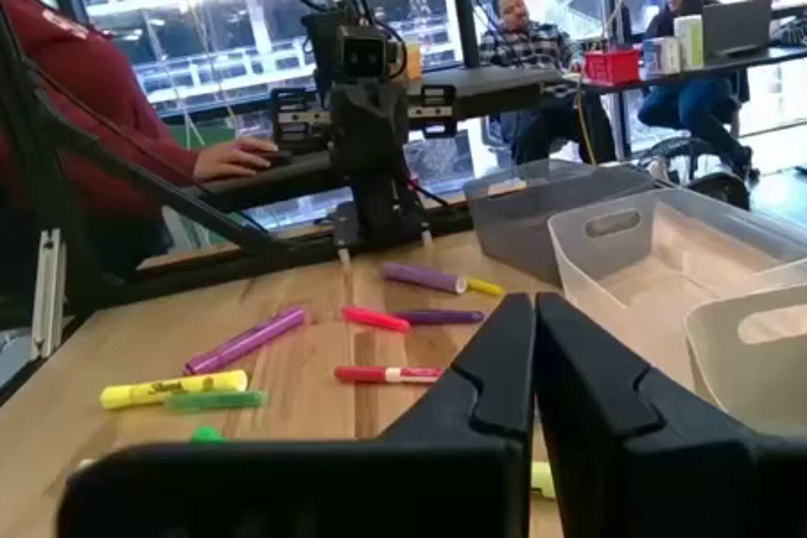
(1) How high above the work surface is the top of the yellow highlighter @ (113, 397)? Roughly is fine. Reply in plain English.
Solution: It reaches 0.02 m.
